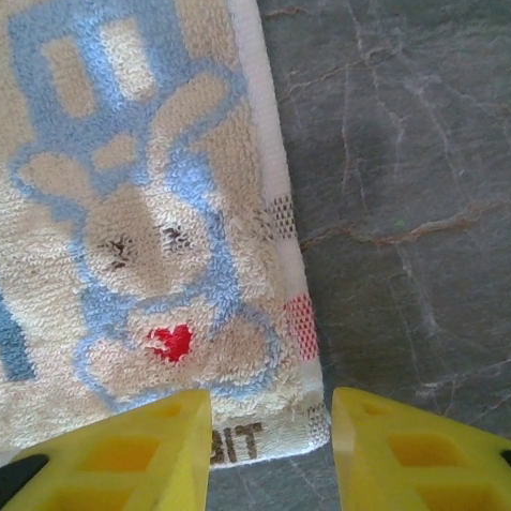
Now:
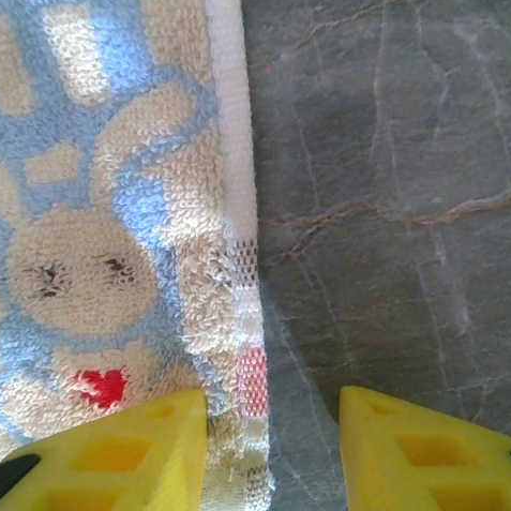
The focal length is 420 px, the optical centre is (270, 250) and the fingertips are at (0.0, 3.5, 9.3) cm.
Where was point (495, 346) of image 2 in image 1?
[460, 346]
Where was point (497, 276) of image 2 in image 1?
[456, 286]
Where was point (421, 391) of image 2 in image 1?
[399, 387]
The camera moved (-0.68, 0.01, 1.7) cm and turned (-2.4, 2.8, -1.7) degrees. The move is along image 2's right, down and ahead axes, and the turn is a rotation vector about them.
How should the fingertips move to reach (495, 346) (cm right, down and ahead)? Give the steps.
Match in image 1: (460, 346)
Lens distortion: small
With the camera's turn undone = (460, 346) rotated by (2.4, -2.8, 1.7) degrees = (432, 331)
Parallax in x = 432 − 495 = -63 px
Pixels from centre = 432 − 270 = 162 px
Depth = (focal length × move right − pixels from centre × move ahead) / parallax = (420 × (-0.68) − 162 × 1.7) / (-63) = (-285.6 − 275.4) / (-63) = -561 / (-63) = 8.9 cm
Right of the camera = (x − centre x) × depth / focal length = (495 − 270) × 8.9 / 420 = 4.8 cm
Down from the camera = (y − centre y) × depth / focal length = (346 − 250) × 8.9 / 420 = 2.0 cm
Offset = (right, down, depth) − fingertips = (4.8, 2.0, 8.9) − (0.0, 3.5, 9.3) = (4.8, -1.5, -0.4) cm
Between the fingers? maybe
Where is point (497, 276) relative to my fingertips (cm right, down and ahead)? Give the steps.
Match in image 1: (456, 286)
Lens distortion: small
With the camera's turn undone = (456, 286) rotated by (2.4, -2.8, 1.7) degrees = (431, 273)
Parallax in x = 431 − 497 = -66 px
Pixels from centre = 431 − 270 = 161 px
Depth = (focal length × move right − pixels from centre × move ahead) / parallax = (420 × (-0.68) − 161 × 1.7) / (-66) = (-285.6 − 273.7) / (-66) = -559.3 / (-66) = 8.5 cm
Right of the camera = (x − centre x) × depth / focal length = (497 − 270) × 8.5 / 420 = 4.6 cm
Down from the camera = (y − centre y) × depth / focal length = (276 − 250) × 8.5 / 420 = 0.5 cm
Offset = (right, down, depth) − fingertips = (4.6, 0.5, 8.5) − (0.0, 3.5, 9.3) = (4.6, -3.0, -0.8) cm
Between the fingers? no
